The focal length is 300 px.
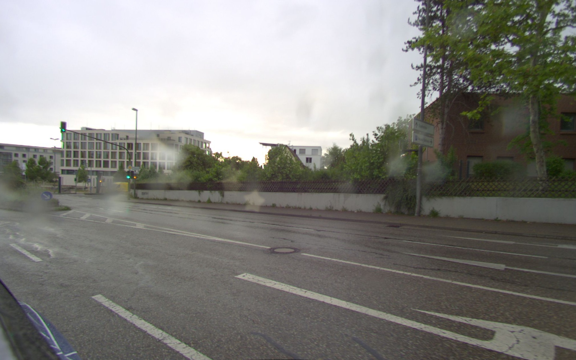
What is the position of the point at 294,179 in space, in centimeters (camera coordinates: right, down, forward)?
(73, 1, 2062)

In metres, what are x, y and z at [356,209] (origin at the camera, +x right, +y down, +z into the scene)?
(3.76, 1.53, 15.39)

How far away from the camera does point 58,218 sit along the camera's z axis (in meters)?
14.6

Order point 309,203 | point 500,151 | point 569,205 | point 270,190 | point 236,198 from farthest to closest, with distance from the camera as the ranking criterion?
point 500,151 → point 236,198 → point 270,190 → point 309,203 → point 569,205

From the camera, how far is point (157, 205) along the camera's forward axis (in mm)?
24956

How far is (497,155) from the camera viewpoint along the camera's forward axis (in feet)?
80.9

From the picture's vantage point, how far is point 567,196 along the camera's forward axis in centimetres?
1045

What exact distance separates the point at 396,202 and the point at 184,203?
63.0 ft

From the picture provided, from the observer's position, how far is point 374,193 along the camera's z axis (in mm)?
15119

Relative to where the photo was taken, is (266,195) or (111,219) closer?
(111,219)

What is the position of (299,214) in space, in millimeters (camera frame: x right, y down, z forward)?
(865, 1807, 15861)

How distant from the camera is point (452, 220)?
40.3ft

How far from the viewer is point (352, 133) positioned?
54.6 feet

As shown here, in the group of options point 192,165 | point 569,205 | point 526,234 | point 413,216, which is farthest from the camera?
point 192,165

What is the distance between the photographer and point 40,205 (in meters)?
18.0

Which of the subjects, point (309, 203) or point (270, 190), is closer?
point (309, 203)

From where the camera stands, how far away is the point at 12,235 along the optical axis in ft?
31.5

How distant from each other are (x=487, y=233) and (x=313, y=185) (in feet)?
33.8

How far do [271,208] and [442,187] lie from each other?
10.0 m

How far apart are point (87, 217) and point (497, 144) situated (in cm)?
2941

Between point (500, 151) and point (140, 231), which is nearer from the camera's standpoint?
point (140, 231)

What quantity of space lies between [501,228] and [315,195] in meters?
9.02

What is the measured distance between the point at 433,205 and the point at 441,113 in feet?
37.5
